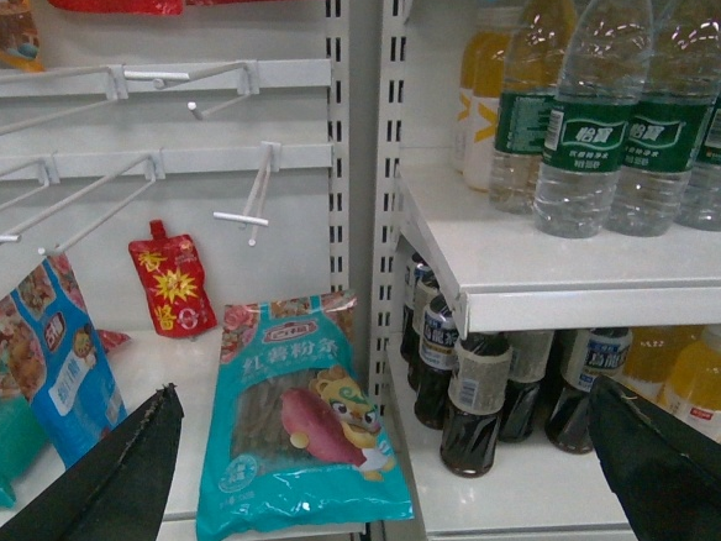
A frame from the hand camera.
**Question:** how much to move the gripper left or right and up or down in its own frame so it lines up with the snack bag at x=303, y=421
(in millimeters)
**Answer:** left by 42 millimeters, down by 313 millimeters

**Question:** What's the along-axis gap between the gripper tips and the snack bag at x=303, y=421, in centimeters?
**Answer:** 31.4 centimeters

